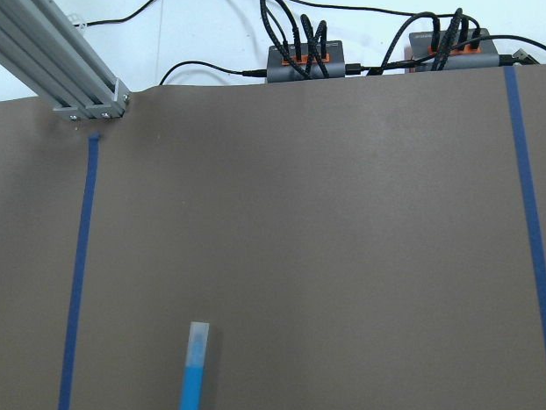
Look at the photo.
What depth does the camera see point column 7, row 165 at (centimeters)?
42

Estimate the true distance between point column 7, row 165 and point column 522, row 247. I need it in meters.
0.50

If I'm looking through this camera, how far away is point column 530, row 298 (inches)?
13

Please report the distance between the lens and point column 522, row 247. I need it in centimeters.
34

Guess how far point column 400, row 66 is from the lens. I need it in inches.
19

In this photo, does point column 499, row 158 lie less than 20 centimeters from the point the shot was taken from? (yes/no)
no

